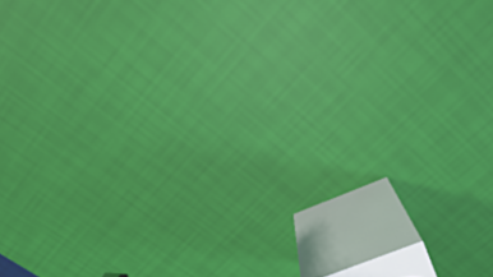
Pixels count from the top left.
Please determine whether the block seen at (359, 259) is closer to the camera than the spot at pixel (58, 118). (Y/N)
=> Y
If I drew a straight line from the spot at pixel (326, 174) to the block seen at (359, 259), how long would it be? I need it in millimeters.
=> 51 mm
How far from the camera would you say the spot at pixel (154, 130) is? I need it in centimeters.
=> 20.3 cm
